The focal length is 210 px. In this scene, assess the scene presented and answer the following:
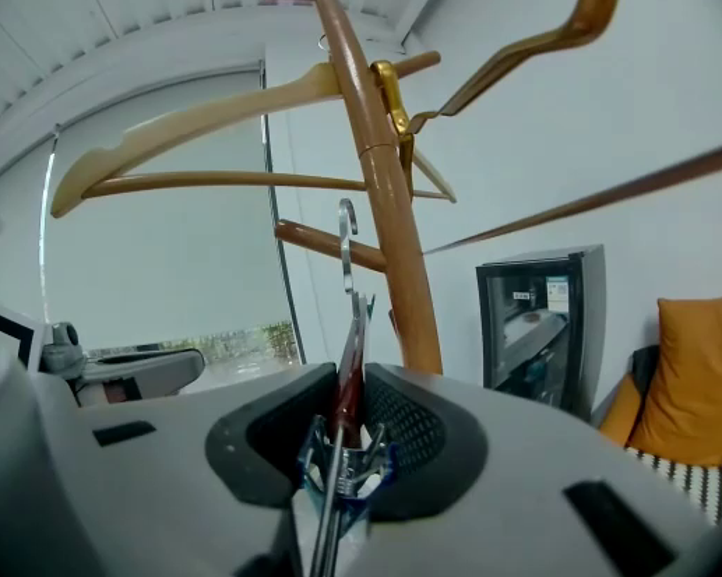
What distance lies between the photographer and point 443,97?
3.108 ft

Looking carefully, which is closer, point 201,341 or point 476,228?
point 201,341

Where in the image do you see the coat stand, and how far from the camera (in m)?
(386, 189), 0.148 m

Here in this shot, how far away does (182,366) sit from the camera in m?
0.140

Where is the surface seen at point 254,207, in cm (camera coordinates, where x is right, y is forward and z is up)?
(-56.2, 97.9, 42.1)

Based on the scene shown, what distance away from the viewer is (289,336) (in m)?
1.153

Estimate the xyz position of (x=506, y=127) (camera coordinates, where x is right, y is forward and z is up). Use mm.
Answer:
(743, 753, 771)

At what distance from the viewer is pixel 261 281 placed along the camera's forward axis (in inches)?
40.32

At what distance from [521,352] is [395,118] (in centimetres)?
87.6

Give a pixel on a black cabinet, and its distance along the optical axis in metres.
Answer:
(538, 323), 0.584 metres

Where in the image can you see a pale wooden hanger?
(190, 126)

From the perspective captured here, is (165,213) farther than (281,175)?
Yes

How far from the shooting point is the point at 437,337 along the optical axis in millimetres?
166

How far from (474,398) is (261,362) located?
1279 millimetres

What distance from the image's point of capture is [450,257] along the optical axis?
1113mm

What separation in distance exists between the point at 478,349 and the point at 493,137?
122.0cm

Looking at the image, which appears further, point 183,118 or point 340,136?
point 340,136

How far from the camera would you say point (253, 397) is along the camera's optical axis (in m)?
0.070

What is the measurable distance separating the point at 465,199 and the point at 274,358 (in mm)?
1457

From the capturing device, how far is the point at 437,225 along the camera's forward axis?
1079 mm

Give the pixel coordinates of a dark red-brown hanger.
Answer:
(351, 359)
